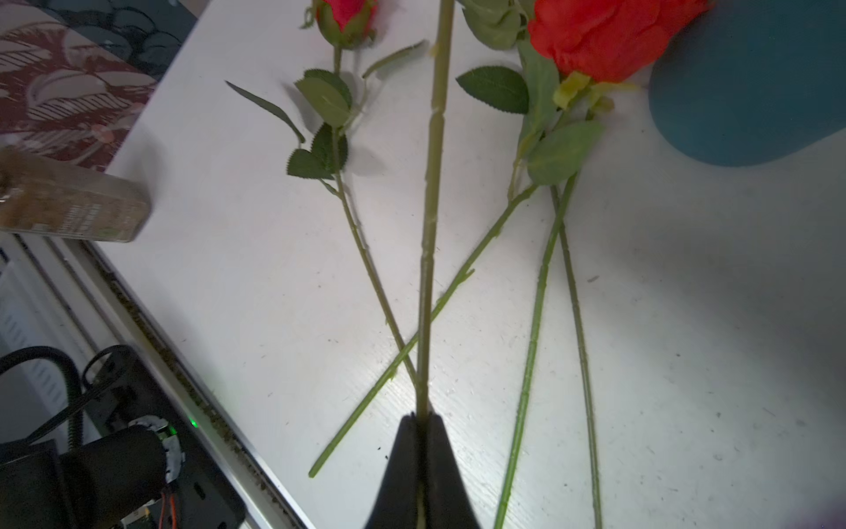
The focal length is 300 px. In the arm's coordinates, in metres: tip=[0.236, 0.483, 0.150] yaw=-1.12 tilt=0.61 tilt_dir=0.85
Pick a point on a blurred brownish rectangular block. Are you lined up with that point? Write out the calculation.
Blurred brownish rectangular block: pixel (73, 202)
Spot straight below the gripper: (466, 347)
Error right in the picture ~ -0.315 m
Error up in the picture ~ 0.110 m
Picture right, in the arm's axes = (cos(yaw), sin(yaw)) = (cos(-1.12), sin(-1.12)) = (0.436, -0.900)
Picture up, in the arm's axes = (-sin(yaw), cos(yaw)) = (0.900, 0.436)
Move = error right * picture right + error up * picture up = -0.315 * (0.436, -0.900) + 0.110 * (0.900, 0.436) = (-0.038, 0.331) m
Target = tip + move = (0.236, 0.483) + (-0.038, 0.331) = (0.198, 0.814) m
Length of the move = sqrt((-0.038)**2 + 0.331**2) = 0.333 m
Lined up (within 0.02 m)? 0.333 >= 0.02, so no
